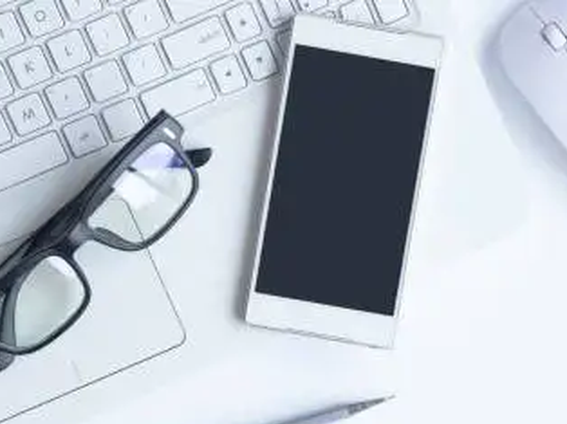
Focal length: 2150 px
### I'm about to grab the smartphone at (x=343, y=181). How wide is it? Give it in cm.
6.8 centimeters

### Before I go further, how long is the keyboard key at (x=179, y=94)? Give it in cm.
3.1 centimeters

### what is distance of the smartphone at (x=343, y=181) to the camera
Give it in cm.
100.4 centimeters

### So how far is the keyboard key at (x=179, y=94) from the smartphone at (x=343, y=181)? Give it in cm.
8.5 centimeters

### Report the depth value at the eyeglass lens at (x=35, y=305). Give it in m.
1.003 meters

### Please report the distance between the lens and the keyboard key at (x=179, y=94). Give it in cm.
99.0 centimeters

